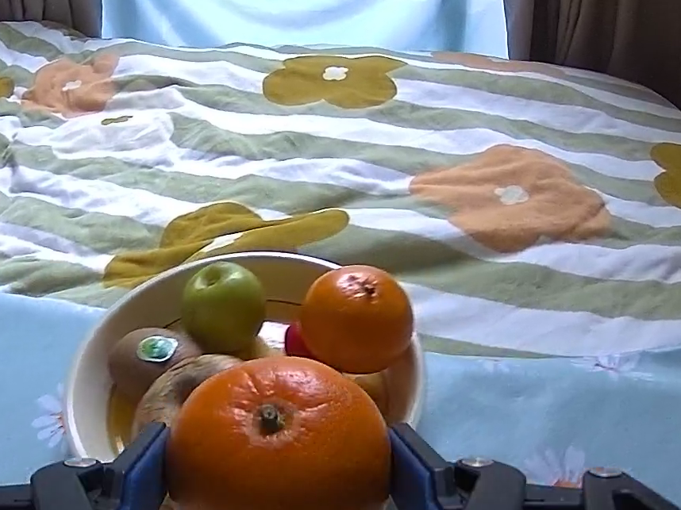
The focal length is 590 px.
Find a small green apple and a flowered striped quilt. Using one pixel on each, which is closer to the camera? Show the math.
Small green apple: pixel (223, 303), depth ≈ 34.0 cm
Flowered striped quilt: pixel (346, 148), depth ≈ 91.4 cm
Depths: 34.0 < 91.4
Answer: small green apple
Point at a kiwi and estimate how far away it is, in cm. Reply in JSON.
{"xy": [151, 354], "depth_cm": 32.0}
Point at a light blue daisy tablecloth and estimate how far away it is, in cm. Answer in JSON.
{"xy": [624, 410], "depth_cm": 30.9}
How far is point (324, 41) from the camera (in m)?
1.485
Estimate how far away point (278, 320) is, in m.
0.382
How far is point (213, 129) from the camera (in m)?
0.995
